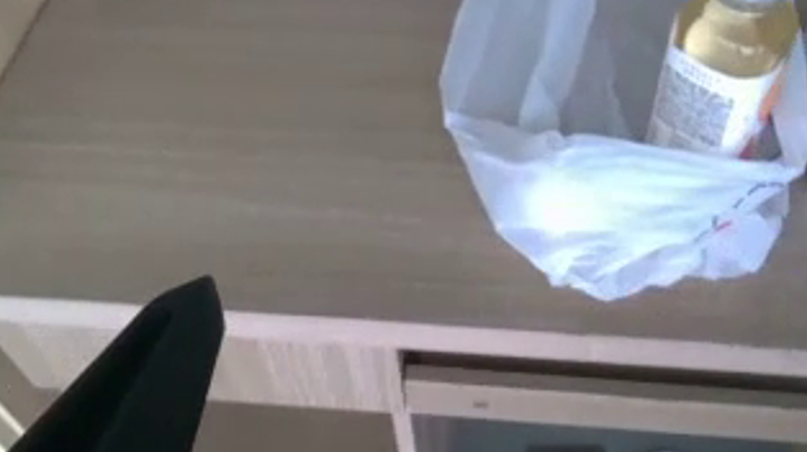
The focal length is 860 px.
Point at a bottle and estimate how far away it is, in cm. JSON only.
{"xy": [738, 21], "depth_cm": 44.0}
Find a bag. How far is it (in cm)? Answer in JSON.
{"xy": [630, 217], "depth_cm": 47.2}
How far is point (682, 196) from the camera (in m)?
0.47
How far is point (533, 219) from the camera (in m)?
0.49
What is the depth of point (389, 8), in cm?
67.4
